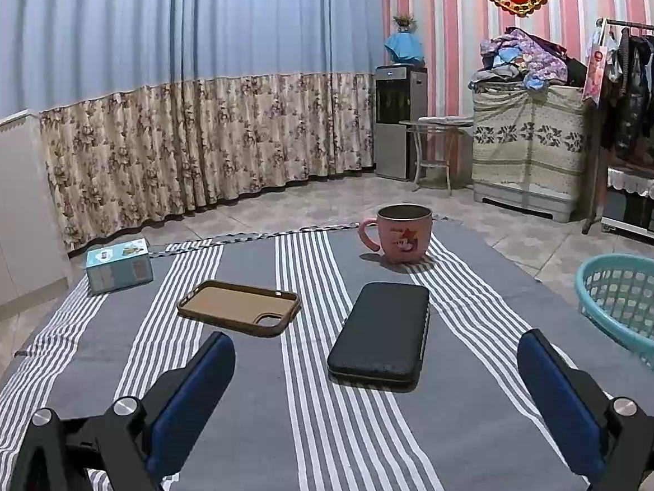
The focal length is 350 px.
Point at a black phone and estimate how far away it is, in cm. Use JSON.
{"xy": [380, 334], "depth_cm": 32.5}
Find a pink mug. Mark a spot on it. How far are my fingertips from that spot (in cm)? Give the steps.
Where the fingertips would meet: pixel (373, 328), depth: about 13.1 cm
Pink mug: pixel (402, 233), depth: about 47.0 cm
Ahead = object depth - fingertip depth = 47.0 - 13.1 = 33.9 cm
Right of the fingertips: about 3.9 cm
Down from the fingertips: about -4.1 cm
Straight-line distance = sqrt(ahead^2 + right^2 + down^2) = sqrt(33.9^2 + 3.9^2 + (-4.1)^2) = 34.4 cm
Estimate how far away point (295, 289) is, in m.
0.434
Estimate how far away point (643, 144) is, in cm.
177.2
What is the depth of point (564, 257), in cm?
157.2
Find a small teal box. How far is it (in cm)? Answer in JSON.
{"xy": [118, 265], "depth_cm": 40.8}
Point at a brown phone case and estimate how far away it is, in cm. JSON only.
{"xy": [239, 307], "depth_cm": 38.8}
